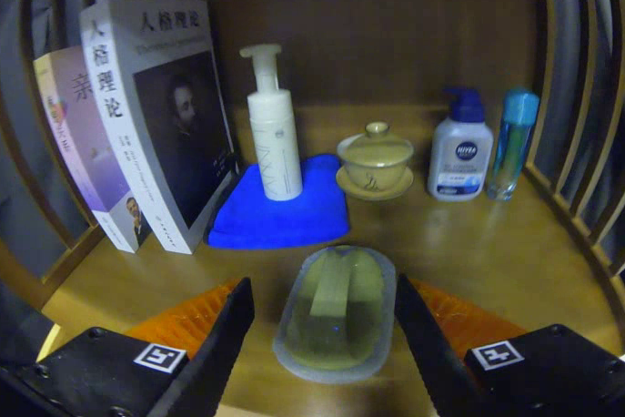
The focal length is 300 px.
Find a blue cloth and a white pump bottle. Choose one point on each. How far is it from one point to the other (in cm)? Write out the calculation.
Blue cloth: at (262, 224), depth ≈ 26.3 cm
White pump bottle: at (270, 103), depth ≈ 26.0 cm
Gap across the image ≈ 12.6 cm
Depth gap = 26.3 - 26.0 = 0.3 cm
Straight-line distance = √(gap across the image² + depth gap²) = √(12.6² + 0.3²) = 12.6 cm
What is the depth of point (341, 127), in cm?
36.5
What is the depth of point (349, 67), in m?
0.326
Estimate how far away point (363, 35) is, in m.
0.304
